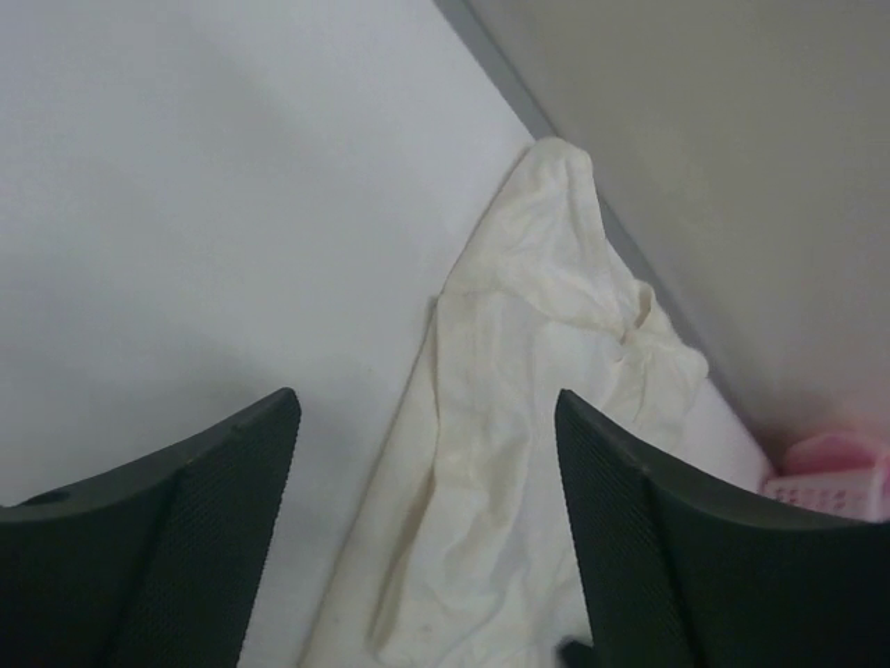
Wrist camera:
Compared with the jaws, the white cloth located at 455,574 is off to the right.
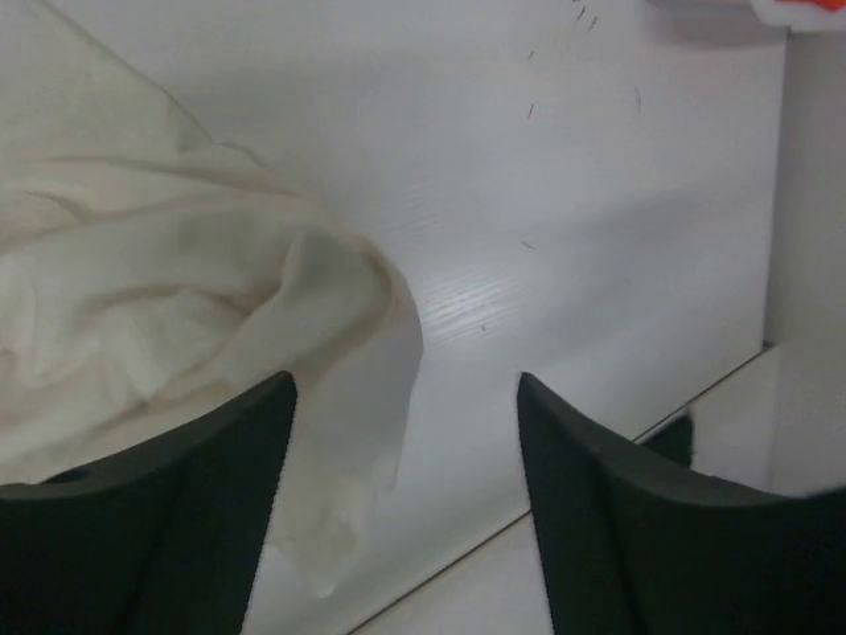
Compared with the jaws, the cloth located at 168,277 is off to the left.
